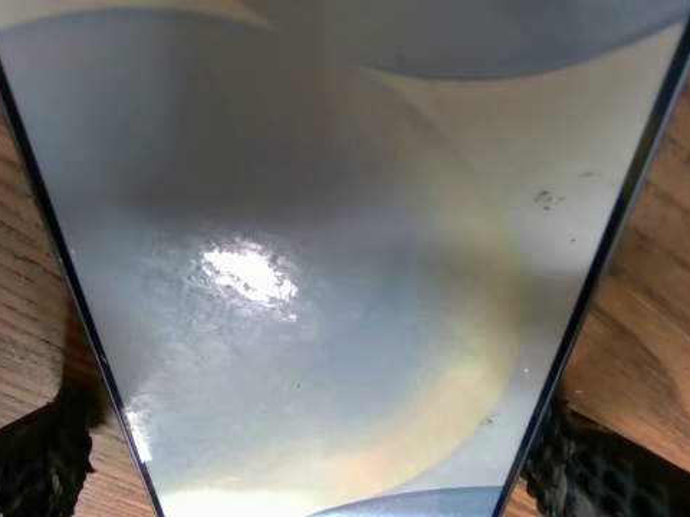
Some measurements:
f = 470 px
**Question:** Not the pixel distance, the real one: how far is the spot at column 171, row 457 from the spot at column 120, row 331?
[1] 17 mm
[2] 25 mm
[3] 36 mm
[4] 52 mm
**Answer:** [3] 36 mm

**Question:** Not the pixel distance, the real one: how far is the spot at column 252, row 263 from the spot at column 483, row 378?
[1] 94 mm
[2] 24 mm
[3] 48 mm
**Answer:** [3] 48 mm

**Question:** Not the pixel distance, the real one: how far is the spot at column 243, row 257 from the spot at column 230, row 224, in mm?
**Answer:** 6 mm

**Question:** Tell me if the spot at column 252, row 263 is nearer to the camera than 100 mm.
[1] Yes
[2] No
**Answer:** [1] Yes

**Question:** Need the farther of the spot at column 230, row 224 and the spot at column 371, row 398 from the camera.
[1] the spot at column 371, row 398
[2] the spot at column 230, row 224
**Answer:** [1] the spot at column 371, row 398

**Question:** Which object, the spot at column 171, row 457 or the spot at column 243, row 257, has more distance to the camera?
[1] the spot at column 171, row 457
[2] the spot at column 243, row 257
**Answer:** [1] the spot at column 171, row 457

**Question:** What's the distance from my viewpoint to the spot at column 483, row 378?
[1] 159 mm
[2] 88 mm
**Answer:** [2] 88 mm

